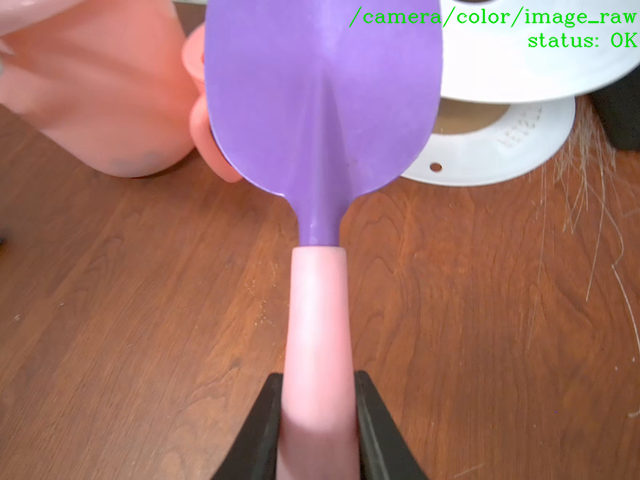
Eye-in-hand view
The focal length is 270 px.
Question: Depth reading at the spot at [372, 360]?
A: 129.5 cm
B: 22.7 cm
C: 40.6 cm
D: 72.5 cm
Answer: B

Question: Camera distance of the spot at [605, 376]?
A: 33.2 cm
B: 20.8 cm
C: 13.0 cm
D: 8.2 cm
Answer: B

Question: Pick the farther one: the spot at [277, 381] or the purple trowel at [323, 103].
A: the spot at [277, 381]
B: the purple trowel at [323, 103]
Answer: B

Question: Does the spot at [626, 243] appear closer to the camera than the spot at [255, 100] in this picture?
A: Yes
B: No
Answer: B

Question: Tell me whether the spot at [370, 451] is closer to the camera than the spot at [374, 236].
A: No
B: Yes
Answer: B

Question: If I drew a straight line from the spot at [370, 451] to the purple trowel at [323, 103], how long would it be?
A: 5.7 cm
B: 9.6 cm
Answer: B

